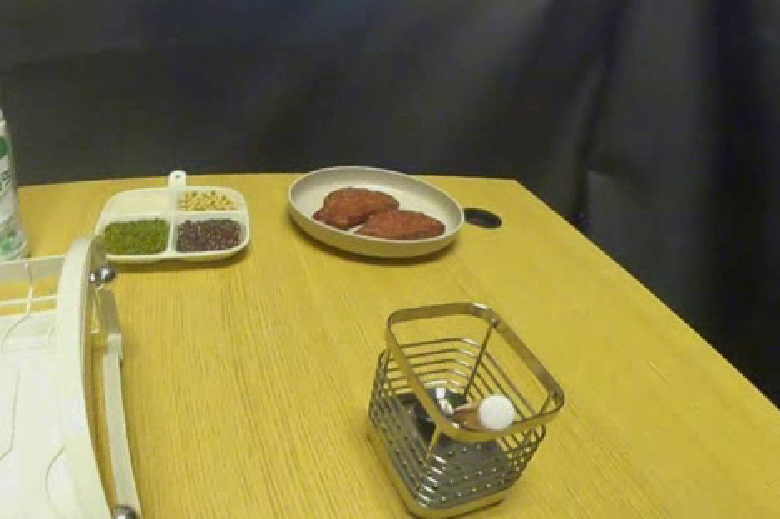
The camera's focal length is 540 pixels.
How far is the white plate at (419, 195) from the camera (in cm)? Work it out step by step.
Real size ≈ 18.4 cm
Edge pixels: (287, 199), (460, 224)
Apparent size = √((460 − 287)² + (224 − 199)²) = 175 px
Depth = focal length × real size / apparent size = 540 × 18.4 / 175 = 56.8 cm
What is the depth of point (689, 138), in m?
0.883
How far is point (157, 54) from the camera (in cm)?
56.3
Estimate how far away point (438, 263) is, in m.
0.515
